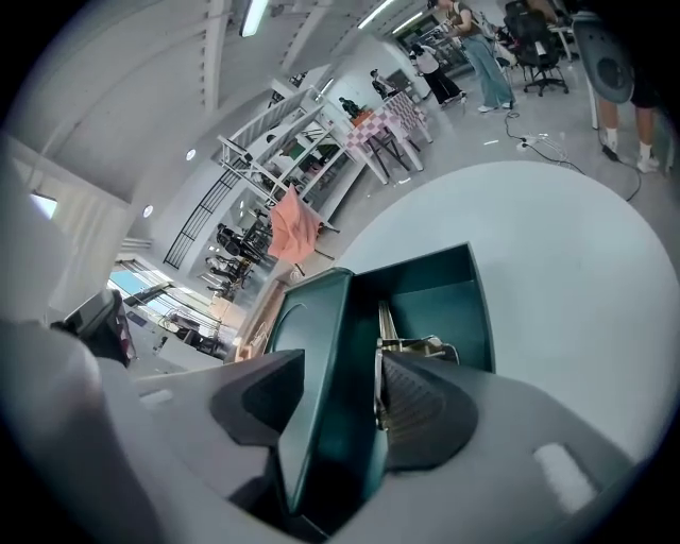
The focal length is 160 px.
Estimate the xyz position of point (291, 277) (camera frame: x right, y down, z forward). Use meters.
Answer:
(-0.745, 0.086, 2.411)

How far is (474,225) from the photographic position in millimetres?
172

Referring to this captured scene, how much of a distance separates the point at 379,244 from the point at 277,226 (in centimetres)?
205.4

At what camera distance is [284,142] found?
84.86 inches

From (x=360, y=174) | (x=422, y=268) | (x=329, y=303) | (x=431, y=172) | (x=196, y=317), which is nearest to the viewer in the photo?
(x=422, y=268)

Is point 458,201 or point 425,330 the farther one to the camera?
point 458,201

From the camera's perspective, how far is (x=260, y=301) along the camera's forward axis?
2349 millimetres

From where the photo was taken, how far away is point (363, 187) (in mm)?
2337

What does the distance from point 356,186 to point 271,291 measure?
2259 millimetres

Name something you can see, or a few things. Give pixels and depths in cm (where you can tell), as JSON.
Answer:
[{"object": "dark-green boxy container", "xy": [452, 298], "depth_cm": 14.8}, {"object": "round white table", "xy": [579, 277]}]

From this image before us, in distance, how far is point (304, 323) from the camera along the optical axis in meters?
0.196

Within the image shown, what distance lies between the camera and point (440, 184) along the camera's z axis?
0.244m

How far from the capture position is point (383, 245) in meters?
0.284

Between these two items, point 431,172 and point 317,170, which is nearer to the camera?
point 431,172

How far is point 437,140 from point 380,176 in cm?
93.0

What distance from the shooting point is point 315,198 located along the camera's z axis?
3224 mm

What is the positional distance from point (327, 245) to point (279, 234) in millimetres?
665

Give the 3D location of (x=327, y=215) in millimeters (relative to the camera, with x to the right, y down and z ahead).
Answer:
(-184, -876, 2364)
